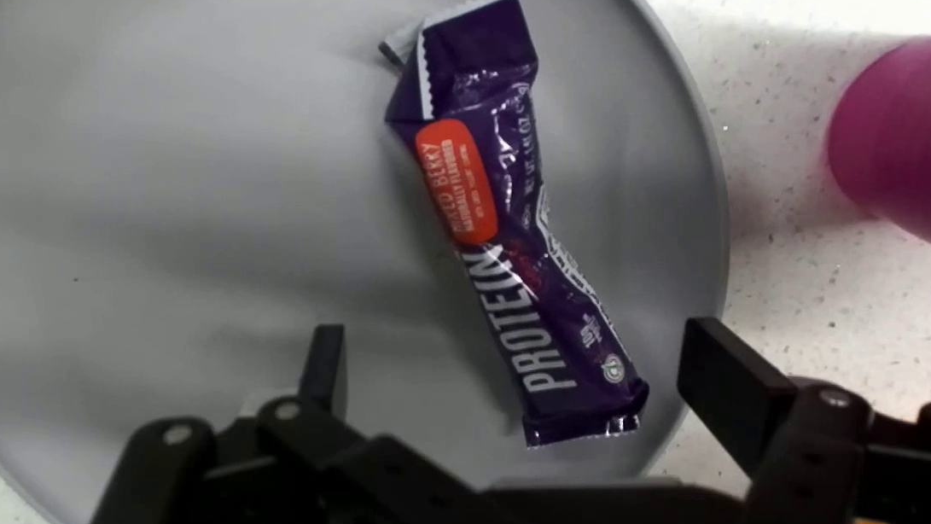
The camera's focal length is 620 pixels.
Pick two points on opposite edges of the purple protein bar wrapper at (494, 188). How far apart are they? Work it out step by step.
Real size: about 14.3 cm
Edges: (437, 15), (578, 437)
Apparent size = sqrt((578 - 437)^2 + (437 - 15)^2) = 445 px
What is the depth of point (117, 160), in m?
0.20
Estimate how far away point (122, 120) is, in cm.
19.8
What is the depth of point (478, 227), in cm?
18.0
